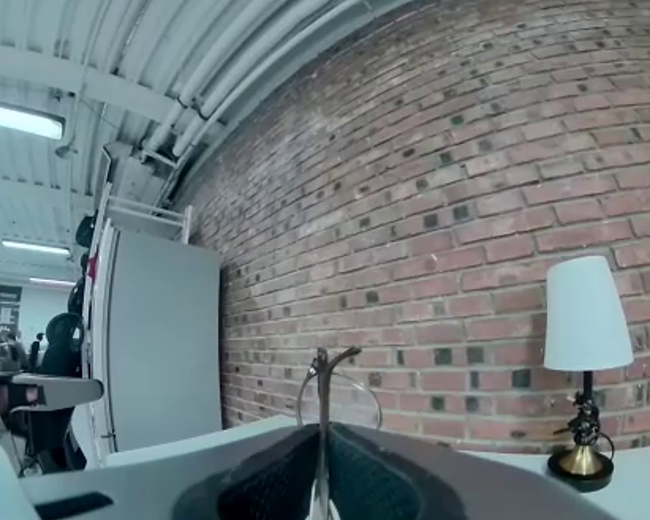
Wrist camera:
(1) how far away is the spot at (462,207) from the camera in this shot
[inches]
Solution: 22.2in.
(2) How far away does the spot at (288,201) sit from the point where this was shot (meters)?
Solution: 1.000m.
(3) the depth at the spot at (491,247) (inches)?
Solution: 19.7in.
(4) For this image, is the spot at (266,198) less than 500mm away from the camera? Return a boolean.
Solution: False
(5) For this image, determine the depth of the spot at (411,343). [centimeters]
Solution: 55.8cm.
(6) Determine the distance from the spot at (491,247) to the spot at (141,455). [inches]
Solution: 38.9in.
